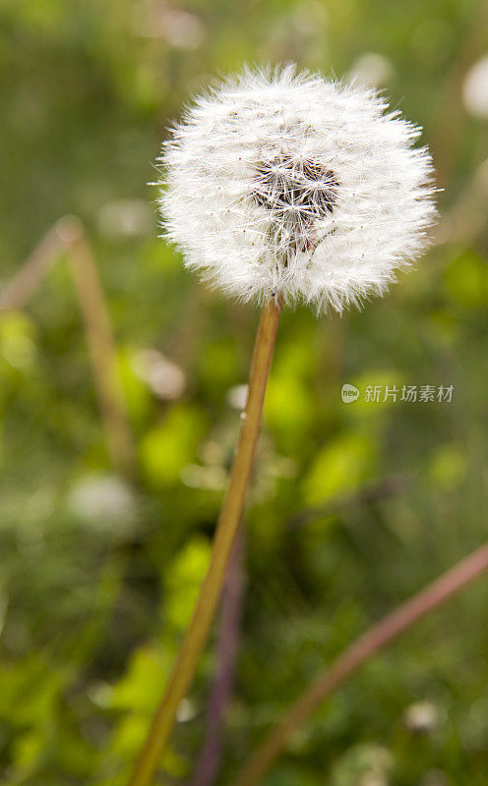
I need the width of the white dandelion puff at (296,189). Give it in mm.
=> About 44 mm.
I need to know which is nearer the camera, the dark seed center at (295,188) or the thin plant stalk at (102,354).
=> The dark seed center is closer to the camera.
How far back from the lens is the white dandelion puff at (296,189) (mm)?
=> 171 mm.
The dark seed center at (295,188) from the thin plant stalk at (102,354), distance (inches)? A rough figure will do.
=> About 6 in.
